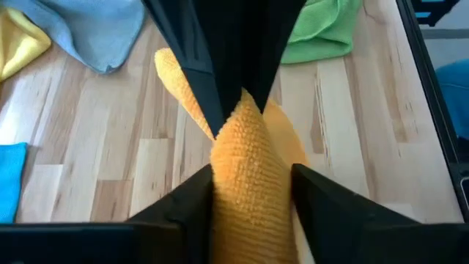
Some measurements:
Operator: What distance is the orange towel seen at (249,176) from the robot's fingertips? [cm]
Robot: 2.4 cm
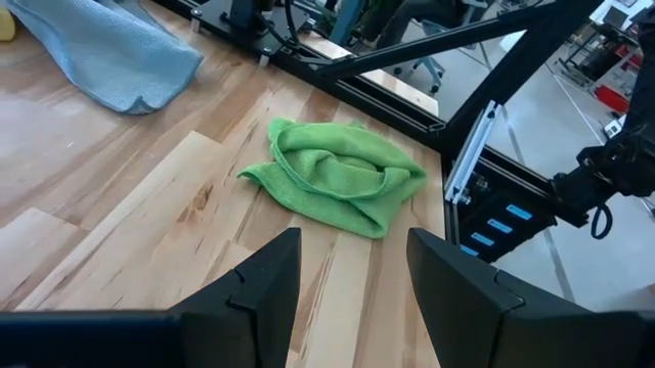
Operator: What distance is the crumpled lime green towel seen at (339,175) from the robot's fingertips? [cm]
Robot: 23.9 cm
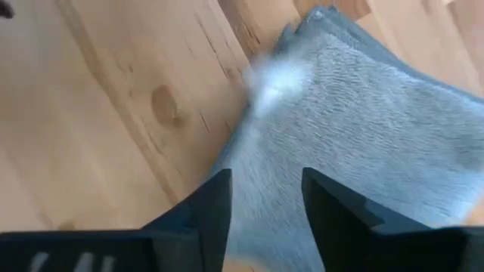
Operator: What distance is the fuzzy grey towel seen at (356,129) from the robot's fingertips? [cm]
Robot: 8.7 cm
